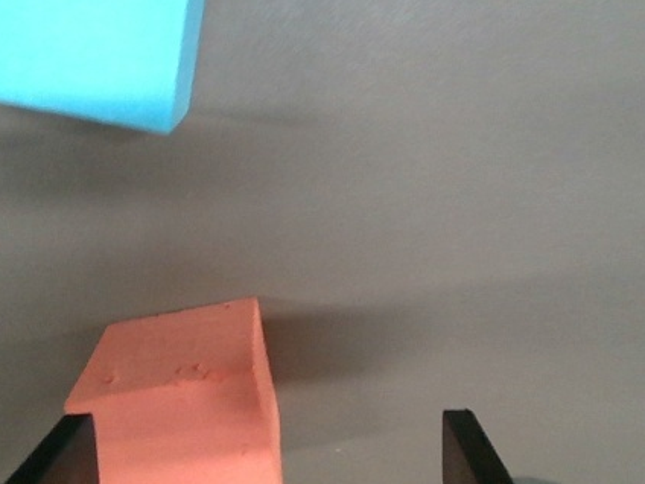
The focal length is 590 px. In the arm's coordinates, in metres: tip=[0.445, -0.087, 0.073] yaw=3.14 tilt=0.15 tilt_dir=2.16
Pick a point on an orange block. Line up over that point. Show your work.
Orange block: pixel (175, 387)
Going straight down, the gripper lands at: (266, 357)
Gap right in the picture ≈ -0.029 m
Gap up in the picture ≈ -0.002 m
Picture right, in the arm's axes = (cos(yaw), sin(yaw)) = (cos(3.14), sin(3.14)) = (-1.000, 0.002)
Picture up, in the arm's axes = (-sin(yaw), cos(yaw)) = (-0.002, -1.000)
Move = gap right * picture right + gap up * picture up = -0.029 * (-1.000, 0.002) + (-0.002) * (-0.002, -1.000) = (0.029, 0.002) m
Target = tip + move = (0.445, -0.087) + (0.029, 0.002) = (0.474, -0.085) m
Distance to move = sqrt(0.029^2 + 0.002^2) = 0.029 m
Lined up before moving (within 0.02 m)? 0.029 >= 0.02, so no
